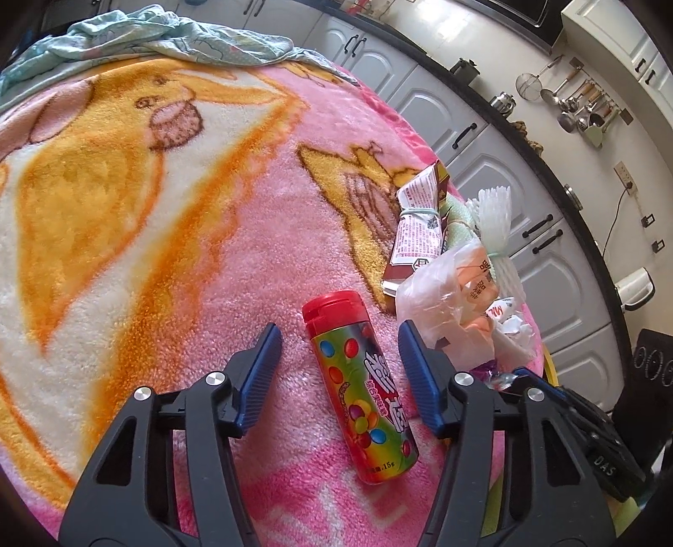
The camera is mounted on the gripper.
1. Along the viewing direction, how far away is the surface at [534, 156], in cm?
56.9 centimetres
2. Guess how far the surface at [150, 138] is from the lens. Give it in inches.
5.2 inches
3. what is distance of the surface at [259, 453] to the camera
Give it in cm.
8.6 centimetres
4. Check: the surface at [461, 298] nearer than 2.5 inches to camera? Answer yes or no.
No
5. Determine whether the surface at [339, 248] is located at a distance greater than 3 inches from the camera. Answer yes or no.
Yes
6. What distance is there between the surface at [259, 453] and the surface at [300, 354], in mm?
53 millimetres
